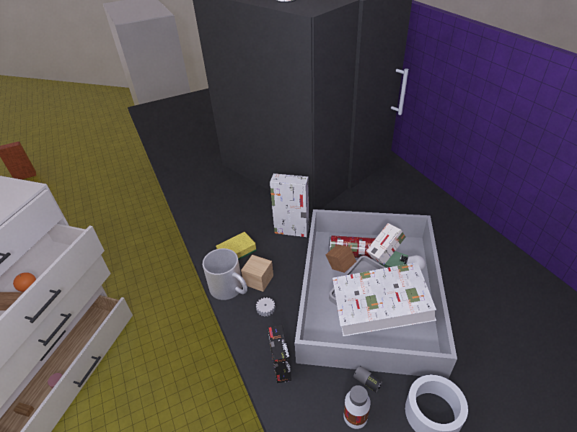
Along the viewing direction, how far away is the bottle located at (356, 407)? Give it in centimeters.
69.2 cm.
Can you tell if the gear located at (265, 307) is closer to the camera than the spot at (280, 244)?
Yes.
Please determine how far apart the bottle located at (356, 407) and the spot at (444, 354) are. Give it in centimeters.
19.7 cm.
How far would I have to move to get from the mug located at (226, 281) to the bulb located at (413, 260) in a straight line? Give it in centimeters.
43.0 cm.
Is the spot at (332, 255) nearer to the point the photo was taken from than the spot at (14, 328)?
Yes.
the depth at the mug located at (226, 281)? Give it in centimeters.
92.4 cm.
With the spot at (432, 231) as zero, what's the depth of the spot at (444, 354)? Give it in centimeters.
-24.5 cm.
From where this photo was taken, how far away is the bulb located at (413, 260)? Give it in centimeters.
93.3 cm.
